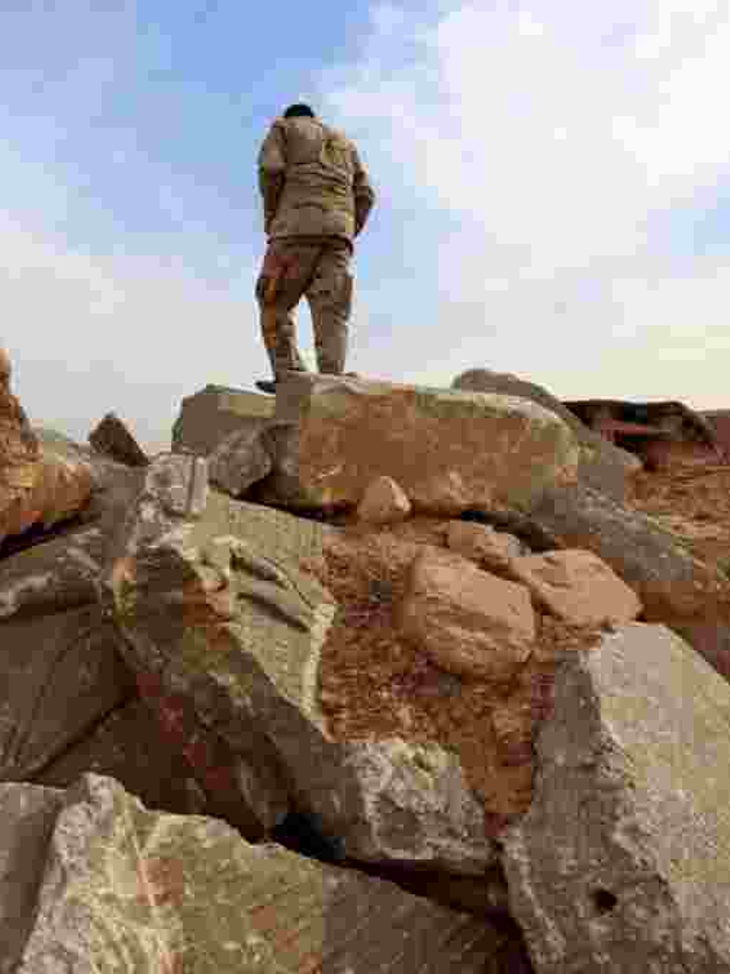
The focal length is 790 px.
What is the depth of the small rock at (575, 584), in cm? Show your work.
Edge pixels: (508, 564), (642, 610)
True span ≈ 41.5 cm
Span in the image = sqrt((642 - 508)^2 + (610 - 564)^2) = 142 px
Depth = focal length * true span / span in the image = 790 * 41.5 / 142 = 230.9 cm
